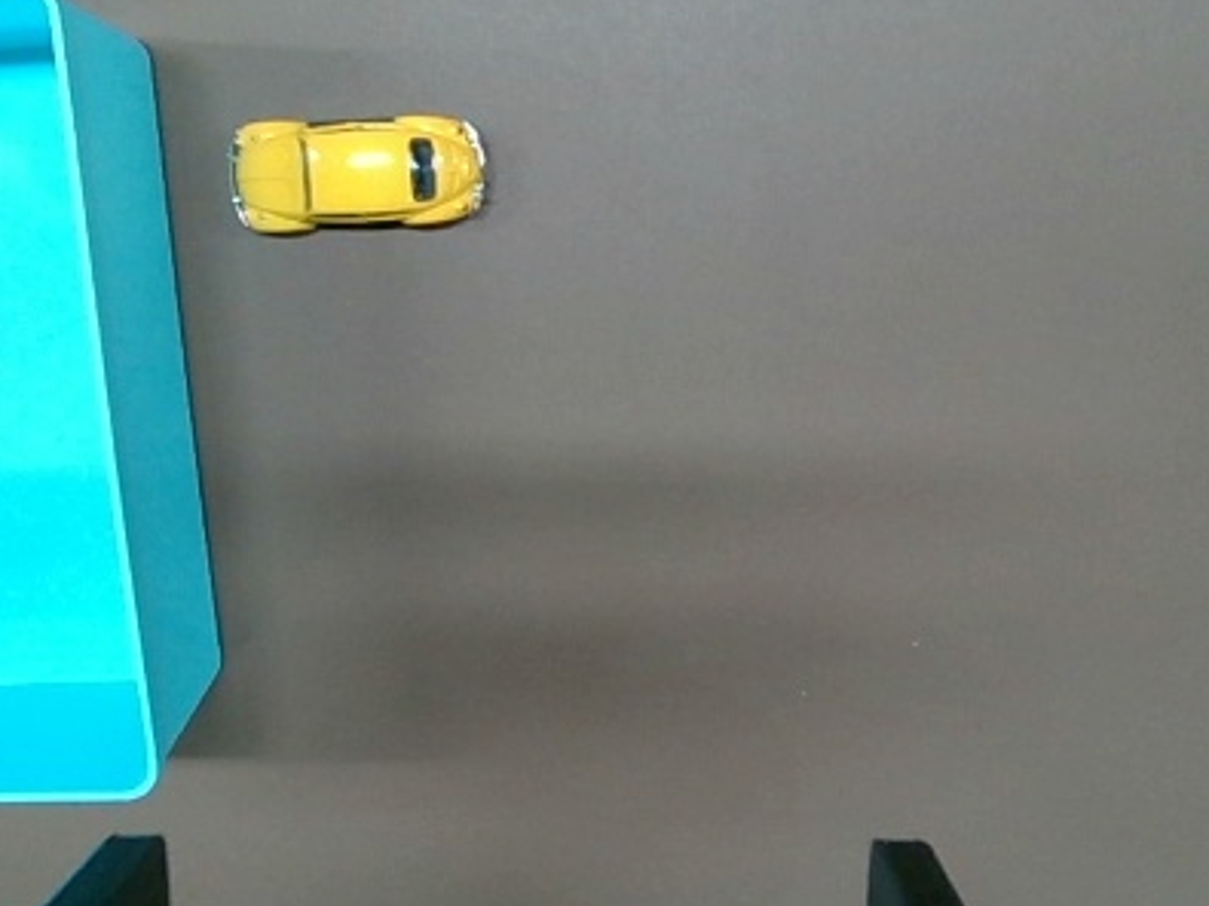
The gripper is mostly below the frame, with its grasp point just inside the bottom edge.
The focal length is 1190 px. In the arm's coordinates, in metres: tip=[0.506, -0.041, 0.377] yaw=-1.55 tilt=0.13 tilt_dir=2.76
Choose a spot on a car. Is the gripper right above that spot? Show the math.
Car: pixel (359, 172)
Where the gripper would land: (621, 374)
Gap right in the picture ≈ -0.108 m
Gap up in the picture ≈ 0.093 m
Picture right, in the arm's axes = (cos(yaw), sin(yaw)) = (cos(-1.55), sin(-1.55)) = (0.021, -1.000)
Picture up, in the arm's axes = (-sin(yaw), cos(yaw)) = (1.000, 0.021)
Move = gap right × picture right + gap up × picture up = -0.108 × (0.021, -1.000) + 0.093 × (1.000, 0.021) = (0.091, 0.110) m
Goal = tip + move = (0.506, -0.041) + (0.091, 0.110) = (0.597, 0.069) m
Distance to move = √(0.091² + 0.110²) = 0.143 m
Lined up (within 0.02 m)? 0.143 ≥ 0.02, so no
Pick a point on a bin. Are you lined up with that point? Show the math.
Bin: pixel (163, 436)
Where the gripper would land: (621, 374)
Gap right in the picture ≈ -0.191 m
Gap up in the picture ≈ -0.014 m
Picture right, in the arm's axes = (cos(yaw), sin(yaw)) = (cos(-1.55), sin(-1.55)) = (0.021, -1.000)
Picture up, in the arm's axes = (-sin(yaw), cos(yaw)) = (1.000, 0.021)
Move = gap right × picture right + gap up × picture up = -0.191 × (0.021, -1.000) + (-0.014) × (1.000, 0.021) = (-0.018, 0.191) m
Goal = tip + move = (0.506, -0.041) + (-0.018, 0.191) = (0.488, 0.150) m
Distance to move = √((-0.018)² + 0.191²) = 0.192 m
Lined up (within 0.02 m)? 0.192 ≥ 0.02, so no
